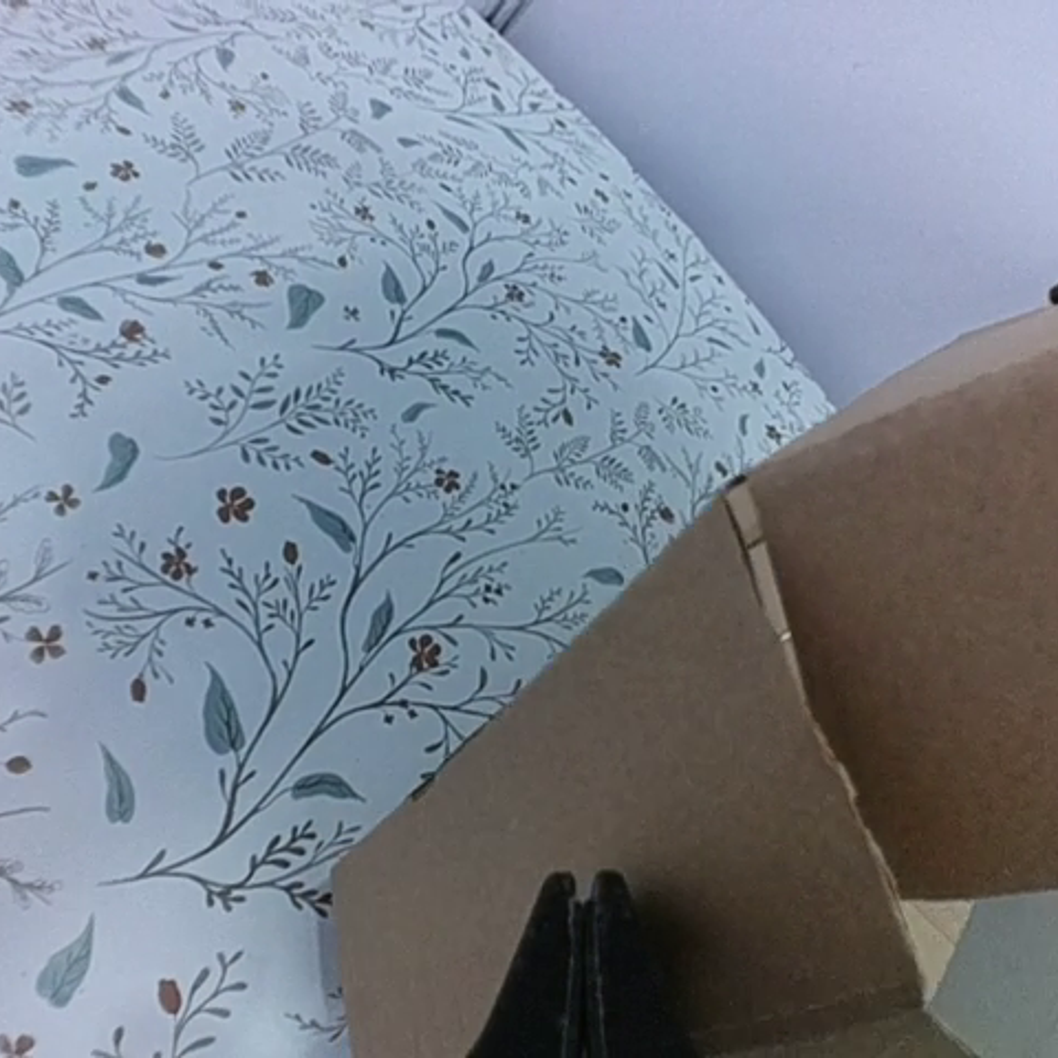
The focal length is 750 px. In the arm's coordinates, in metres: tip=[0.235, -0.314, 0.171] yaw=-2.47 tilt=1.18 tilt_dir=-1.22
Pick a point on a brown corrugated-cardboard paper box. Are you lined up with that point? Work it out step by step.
Brown corrugated-cardboard paper box: at (964, 655)
Spot straight below the gripper: (264, 934)
Offset right in the image ≈ 0.011 m
Offset up in the image ≈ 0.018 m
Image right, in the arm's axes = (cos(yaw), sin(yaw)) = (cos(-2.47), sin(-2.47)) = (-0.783, -0.622)
Image up, in the arm's axes = (-sin(yaw), cos(yaw)) = (0.622, -0.783)
Move = offset right × image right + offset up × image up = 0.011 × (-0.783, -0.622) + 0.018 × (0.622, -0.783) = (0.003, -0.021) m
Goal = tip + move = (0.235, -0.314) + (0.003, -0.021) = (0.238, -0.335) m
Length of the move = √(0.003² + (-0.021)²) = 0.021 m
Lined up (within 0.02 m)? 0.021 ≥ 0.02, so no
